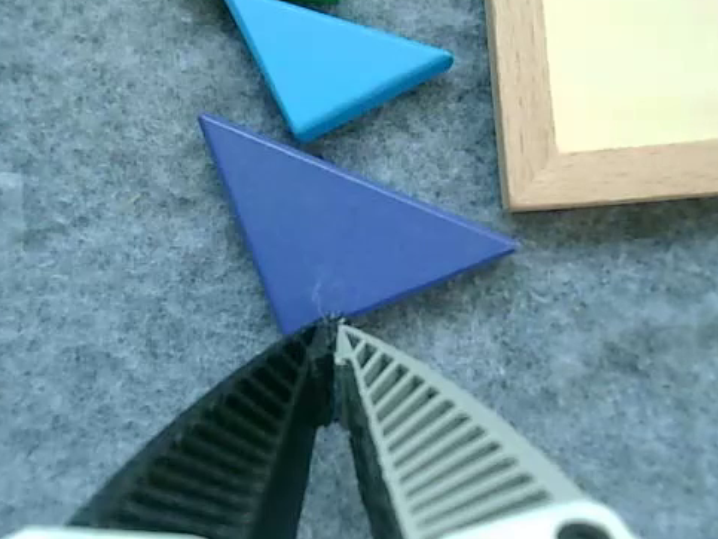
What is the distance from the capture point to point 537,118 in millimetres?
122

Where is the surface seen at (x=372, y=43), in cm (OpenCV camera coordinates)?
(0.3, -4.3, 12.5)

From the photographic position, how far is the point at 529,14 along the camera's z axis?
0.123 m

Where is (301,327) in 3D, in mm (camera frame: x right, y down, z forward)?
(-11, 11, 125)

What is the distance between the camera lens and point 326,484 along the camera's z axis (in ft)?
0.436

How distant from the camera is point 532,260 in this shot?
130mm

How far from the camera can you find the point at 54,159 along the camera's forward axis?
0.451ft

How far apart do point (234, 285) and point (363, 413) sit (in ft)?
0.151

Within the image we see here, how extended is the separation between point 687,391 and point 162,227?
0.106m

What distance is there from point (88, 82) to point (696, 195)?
0.120 m

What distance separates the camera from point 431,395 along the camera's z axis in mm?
104

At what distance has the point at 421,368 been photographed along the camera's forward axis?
10.7 cm

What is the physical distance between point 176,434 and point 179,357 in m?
0.042

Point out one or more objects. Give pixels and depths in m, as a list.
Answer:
- dark blue triangle (344, 232): 0.124 m
- light blue triangle (327, 69): 0.126 m

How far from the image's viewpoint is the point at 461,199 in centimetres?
13.1
